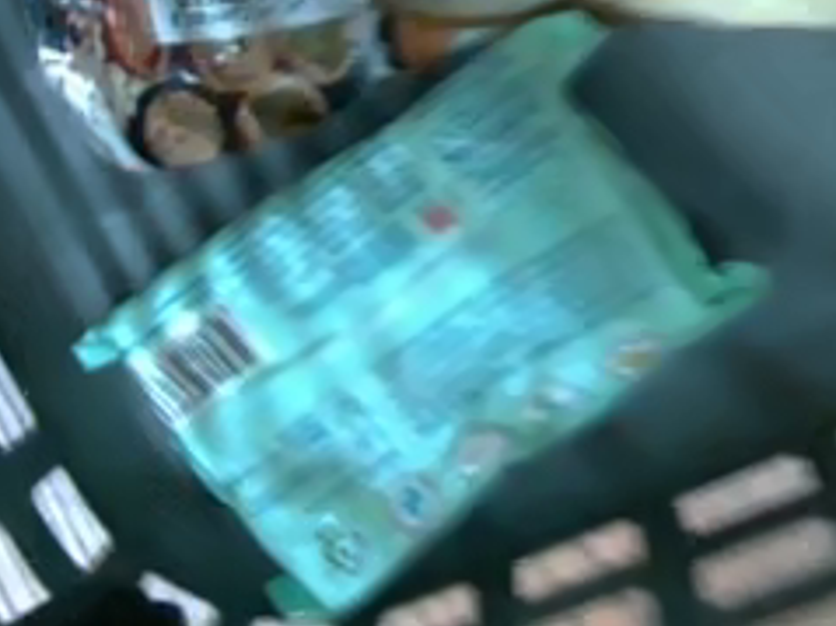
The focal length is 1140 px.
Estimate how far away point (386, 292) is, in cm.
21.6
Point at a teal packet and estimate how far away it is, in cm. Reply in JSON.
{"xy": [431, 309], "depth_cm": 21.5}
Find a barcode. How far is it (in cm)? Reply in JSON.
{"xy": [201, 361], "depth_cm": 22.3}
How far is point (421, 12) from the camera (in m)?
0.20
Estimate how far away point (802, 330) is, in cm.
23.8
